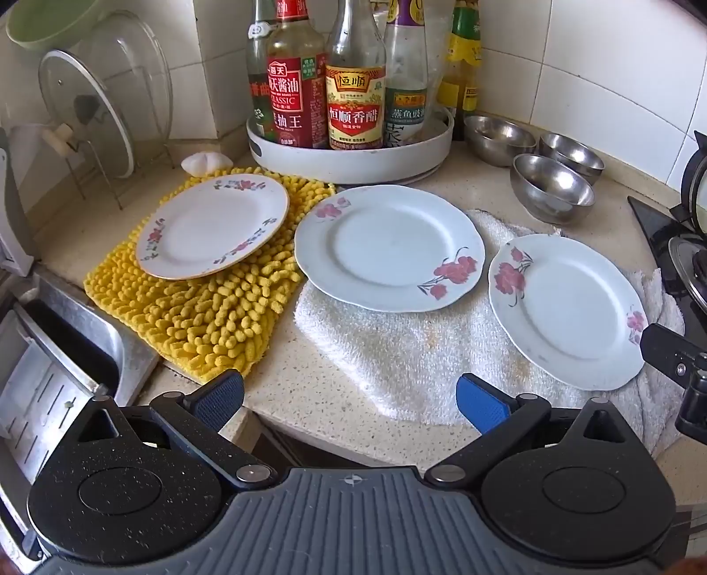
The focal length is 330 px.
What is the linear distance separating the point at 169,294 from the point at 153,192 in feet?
0.835

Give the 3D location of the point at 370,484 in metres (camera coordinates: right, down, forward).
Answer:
(0.004, 0.037, 0.057)

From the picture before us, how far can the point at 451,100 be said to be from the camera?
434mm

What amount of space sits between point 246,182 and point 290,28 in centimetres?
18.6

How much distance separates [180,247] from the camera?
0.986 feet

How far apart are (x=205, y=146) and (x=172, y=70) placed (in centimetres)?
13.8

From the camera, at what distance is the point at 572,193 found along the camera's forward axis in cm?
33.5

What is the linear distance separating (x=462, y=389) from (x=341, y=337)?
0.389ft

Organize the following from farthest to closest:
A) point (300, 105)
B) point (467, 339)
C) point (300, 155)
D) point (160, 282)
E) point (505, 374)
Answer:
point (300, 155)
point (300, 105)
point (160, 282)
point (467, 339)
point (505, 374)

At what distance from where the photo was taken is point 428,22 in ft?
0.994

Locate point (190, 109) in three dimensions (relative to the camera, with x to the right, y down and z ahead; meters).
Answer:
(-0.240, -0.280, 0.388)

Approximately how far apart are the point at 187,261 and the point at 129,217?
195mm

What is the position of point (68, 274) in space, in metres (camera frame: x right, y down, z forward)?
(-0.365, -0.029, 0.306)

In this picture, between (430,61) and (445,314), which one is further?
(430,61)

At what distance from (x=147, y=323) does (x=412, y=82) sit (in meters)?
0.360

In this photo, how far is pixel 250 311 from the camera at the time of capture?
0.824 ft

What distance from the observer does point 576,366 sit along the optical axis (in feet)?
0.691

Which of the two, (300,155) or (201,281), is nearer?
(201,281)

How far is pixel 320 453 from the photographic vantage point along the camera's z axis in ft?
0.705

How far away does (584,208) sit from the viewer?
292 millimetres

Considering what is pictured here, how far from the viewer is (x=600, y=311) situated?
0.808ft

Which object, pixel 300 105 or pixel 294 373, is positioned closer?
pixel 294 373

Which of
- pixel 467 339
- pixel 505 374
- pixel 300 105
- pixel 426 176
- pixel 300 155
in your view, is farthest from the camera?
pixel 426 176
